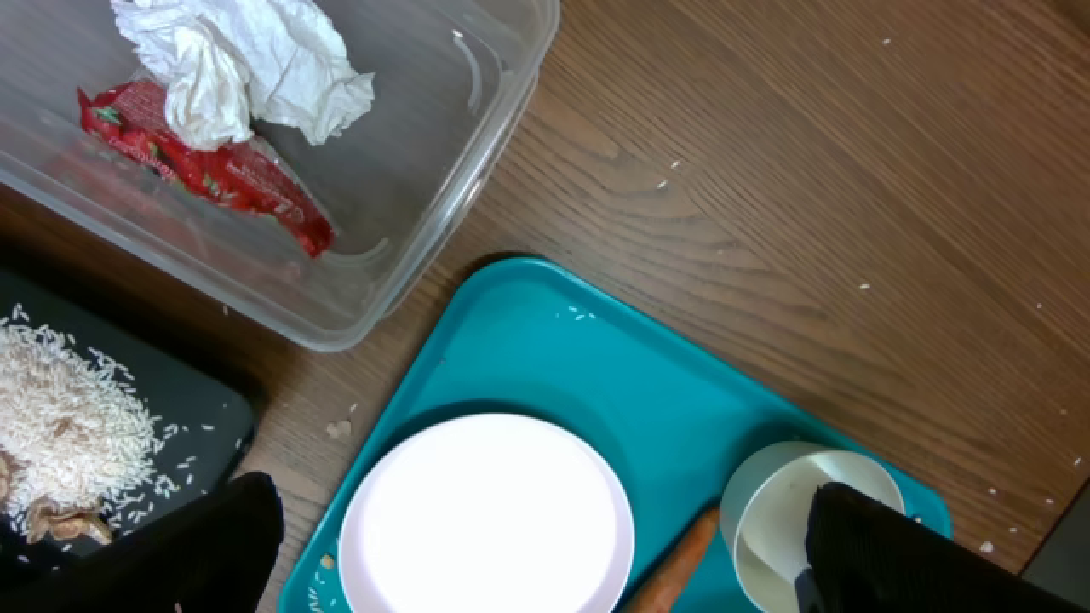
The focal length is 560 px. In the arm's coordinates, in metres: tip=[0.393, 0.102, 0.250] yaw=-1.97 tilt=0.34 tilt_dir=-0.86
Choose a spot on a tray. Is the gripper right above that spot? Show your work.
Tray: at (547, 351)
Spot straight below the gripper: (480, 301)
Offset right in the image ~ 0.043 m
Offset up in the image ~ -0.033 m
Image right, in the arm's axes = (cos(yaw), sin(yaw)) = (cos(-1.97), sin(-1.97)) = (-0.389, -0.921)
Image up, in the arm's axes = (-sin(yaw), cos(yaw)) = (0.921, -0.389)
Move = offset right * image right + offset up * image up = 0.043 * (-0.389, -0.921) + (-0.033) * (0.921, -0.389) = (-0.047, -0.027) m
New position = tip + move = (0.393, 0.102) + (-0.047, -0.027) = (0.346, 0.075) m
Length of the move = sqrt((-0.047)**2 + (-0.027)**2) = 0.054 m
Lined up (within 0.02 m)? 0.054 >= 0.02, so no
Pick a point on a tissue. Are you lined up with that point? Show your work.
Tissue: at (244, 57)
Spot straight below the gripper: (480, 301)
Offset right in the image ~ -0.115 m
Offset up in the image ~ 0.127 m
Image right, in the arm's axes = (cos(yaw), sin(yaw)) = (cos(-1.97), sin(-1.97)) = (-0.389, -0.921)
Image up, in the arm's axes = (-sin(yaw), cos(yaw)) = (0.921, -0.389)
Move = offset right * image right + offset up * image up = -0.115 * (-0.389, -0.921) + 0.127 * (0.921, -0.389) = (0.162, 0.057) m
New position = tip + move = (0.393, 0.102) + (0.162, 0.057) = (0.555, 0.159) m
Length of the move = sqrt(0.162**2 + 0.057**2) = 0.172 m
Lined up (within 0.02 m)? 0.172 >= 0.02, so no
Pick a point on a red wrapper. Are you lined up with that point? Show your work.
Red wrapper: at (232, 176)
Spot straight below the gripper: (480, 301)
Offset right in the image ~ -0.126 m
Offset up in the image ~ 0.070 m
Image right, in the arm's axes = (cos(yaw), sin(yaw)) = (cos(-1.97), sin(-1.97)) = (-0.389, -0.921)
Image up, in the arm's axes = (-sin(yaw), cos(yaw)) = (0.921, -0.389)
Move = offset right * image right + offset up * image up = -0.126 * (-0.389, -0.921) + 0.070 * (0.921, -0.389) = (0.113, 0.089) m
New position = tip + move = (0.393, 0.102) + (0.113, 0.089) = (0.506, 0.191) m
Length of the move = sqrt(0.113**2 + 0.089**2) = 0.144 m
Lined up (within 0.02 m)? 0.144 >= 0.02, so no
